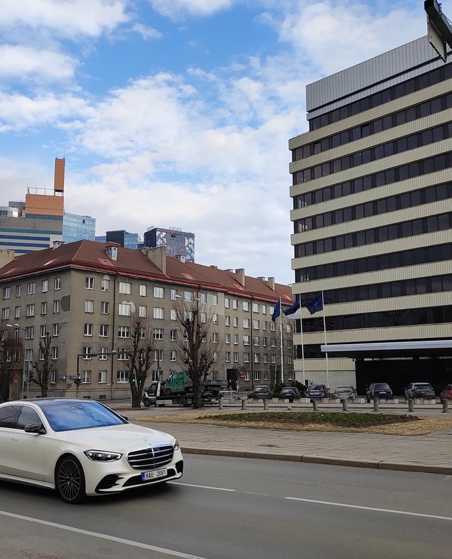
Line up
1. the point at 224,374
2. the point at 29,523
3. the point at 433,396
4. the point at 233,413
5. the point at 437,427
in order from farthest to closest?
the point at 224,374 → the point at 433,396 → the point at 233,413 → the point at 437,427 → the point at 29,523

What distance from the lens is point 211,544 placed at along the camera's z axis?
233 inches

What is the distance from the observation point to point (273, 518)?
7042 millimetres

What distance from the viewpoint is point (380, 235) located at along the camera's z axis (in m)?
54.8

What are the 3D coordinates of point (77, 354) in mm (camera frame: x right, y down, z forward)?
(-15690, 7959, 60519)

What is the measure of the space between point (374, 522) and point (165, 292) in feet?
220

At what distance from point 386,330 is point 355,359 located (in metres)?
4.02

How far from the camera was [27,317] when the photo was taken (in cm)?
6758

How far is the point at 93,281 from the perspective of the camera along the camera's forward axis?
6531cm

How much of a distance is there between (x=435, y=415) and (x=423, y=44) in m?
40.1

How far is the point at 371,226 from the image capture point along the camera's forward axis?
55.3m

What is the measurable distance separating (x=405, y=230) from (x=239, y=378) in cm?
3287

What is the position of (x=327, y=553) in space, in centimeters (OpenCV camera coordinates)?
(99, 268, 558)

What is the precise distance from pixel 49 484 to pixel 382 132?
53068 millimetres

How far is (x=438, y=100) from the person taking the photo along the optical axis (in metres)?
51.3

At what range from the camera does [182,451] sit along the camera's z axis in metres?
14.6

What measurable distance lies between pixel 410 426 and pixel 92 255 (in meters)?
54.6

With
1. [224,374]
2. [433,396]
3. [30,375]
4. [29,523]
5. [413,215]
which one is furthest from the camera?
[224,374]

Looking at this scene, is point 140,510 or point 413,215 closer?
point 140,510

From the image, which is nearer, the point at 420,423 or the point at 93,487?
the point at 93,487

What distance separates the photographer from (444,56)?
32.1 ft

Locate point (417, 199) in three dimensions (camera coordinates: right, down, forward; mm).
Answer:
(17556, -7264, 52312)
